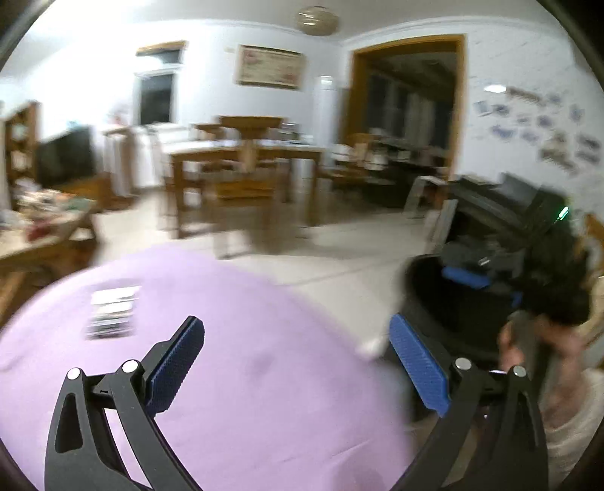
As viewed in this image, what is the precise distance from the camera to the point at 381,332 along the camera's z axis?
120.3 centimetres

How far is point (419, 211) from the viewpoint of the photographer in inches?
129.13

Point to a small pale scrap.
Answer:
(372,346)

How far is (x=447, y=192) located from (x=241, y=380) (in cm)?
202.2

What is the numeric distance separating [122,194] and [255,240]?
2.351 metres

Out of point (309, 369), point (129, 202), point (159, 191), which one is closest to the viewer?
point (309, 369)

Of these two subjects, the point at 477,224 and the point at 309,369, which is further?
the point at 477,224

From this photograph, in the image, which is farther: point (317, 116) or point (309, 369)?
point (317, 116)

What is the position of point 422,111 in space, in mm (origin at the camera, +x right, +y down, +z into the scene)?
(2853, -3207, 4011)

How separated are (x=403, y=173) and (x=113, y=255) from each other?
3713mm

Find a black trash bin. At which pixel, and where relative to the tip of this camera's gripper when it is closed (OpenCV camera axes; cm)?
(453, 302), offset (35.4, 7.9, 30.4)

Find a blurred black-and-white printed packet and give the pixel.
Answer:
(113, 312)

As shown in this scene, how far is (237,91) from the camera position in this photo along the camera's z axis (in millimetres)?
2842

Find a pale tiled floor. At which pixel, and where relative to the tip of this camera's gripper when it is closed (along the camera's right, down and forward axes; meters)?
(340, 246), offset (0.380, -0.092, 1.912)

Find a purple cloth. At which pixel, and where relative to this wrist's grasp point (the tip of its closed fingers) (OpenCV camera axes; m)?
(245,378), offset (-0.048, 0.083, 0.062)

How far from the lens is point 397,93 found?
369.8cm

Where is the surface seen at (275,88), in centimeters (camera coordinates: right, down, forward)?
(-34.2, -260.5, 302.4)

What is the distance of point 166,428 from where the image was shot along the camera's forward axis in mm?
131

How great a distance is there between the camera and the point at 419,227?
2662 millimetres

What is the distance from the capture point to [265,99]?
3.069m

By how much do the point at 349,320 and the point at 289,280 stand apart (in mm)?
503

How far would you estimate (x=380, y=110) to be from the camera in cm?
378.6
